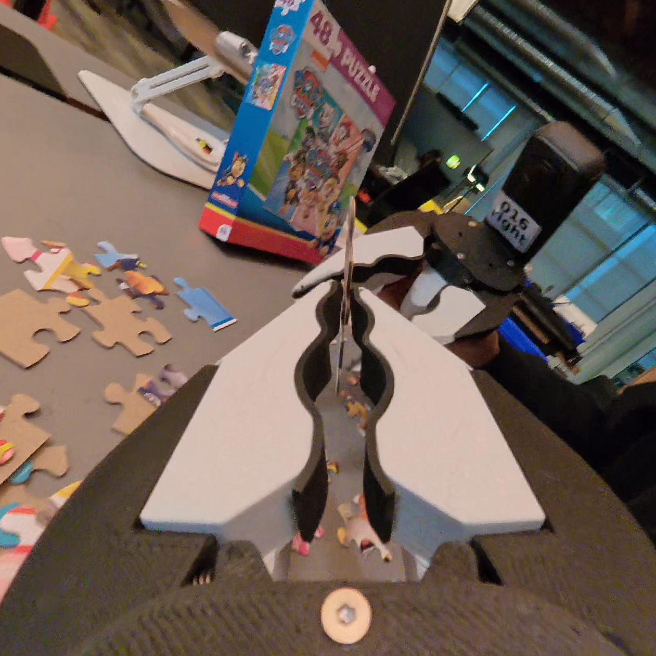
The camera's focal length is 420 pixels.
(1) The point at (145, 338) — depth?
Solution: 25.4 cm
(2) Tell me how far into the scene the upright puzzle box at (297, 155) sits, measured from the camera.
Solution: 40.4 cm
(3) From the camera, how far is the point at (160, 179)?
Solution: 42.0 cm
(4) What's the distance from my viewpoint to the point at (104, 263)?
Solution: 27.5 cm
